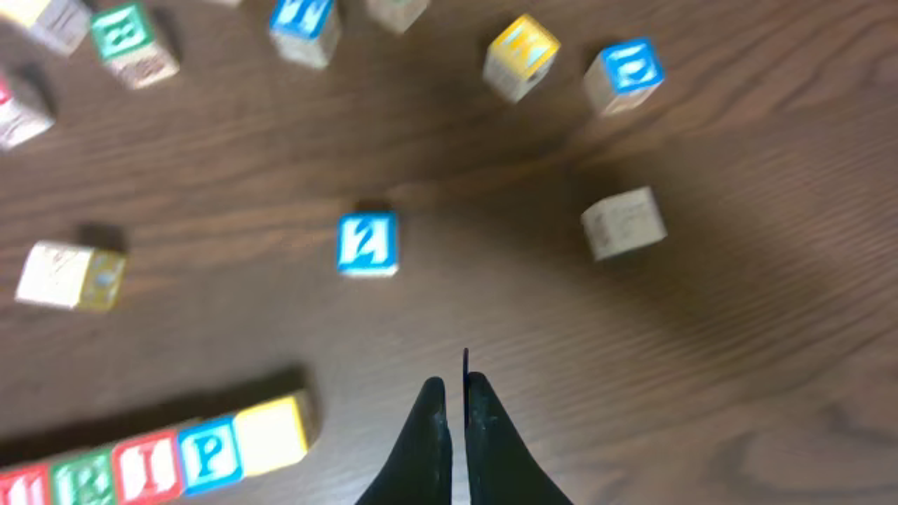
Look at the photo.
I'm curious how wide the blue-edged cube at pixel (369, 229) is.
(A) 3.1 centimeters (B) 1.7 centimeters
A
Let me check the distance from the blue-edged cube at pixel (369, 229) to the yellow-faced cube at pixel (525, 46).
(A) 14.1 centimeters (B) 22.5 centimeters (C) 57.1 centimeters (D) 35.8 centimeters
A
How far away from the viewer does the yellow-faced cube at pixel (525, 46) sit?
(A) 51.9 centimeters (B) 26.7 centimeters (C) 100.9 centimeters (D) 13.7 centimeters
B
